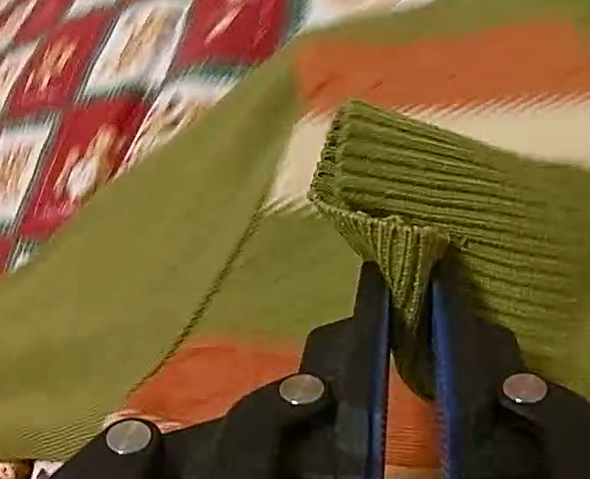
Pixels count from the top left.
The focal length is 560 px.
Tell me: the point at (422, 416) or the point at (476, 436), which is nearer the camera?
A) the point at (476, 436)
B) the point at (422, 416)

A)

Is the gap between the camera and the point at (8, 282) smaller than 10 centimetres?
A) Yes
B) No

B)

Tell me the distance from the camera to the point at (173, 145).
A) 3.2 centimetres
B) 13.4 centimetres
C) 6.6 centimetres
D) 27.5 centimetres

D)

